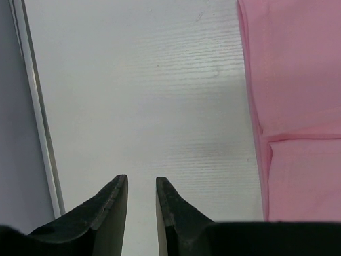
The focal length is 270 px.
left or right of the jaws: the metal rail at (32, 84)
Hmm, left.
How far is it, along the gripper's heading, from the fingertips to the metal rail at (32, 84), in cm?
18.2 cm forward.
